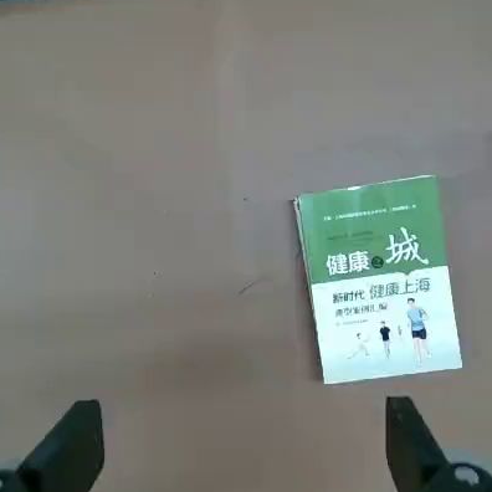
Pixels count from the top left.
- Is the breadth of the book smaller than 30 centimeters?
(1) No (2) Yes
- (2)
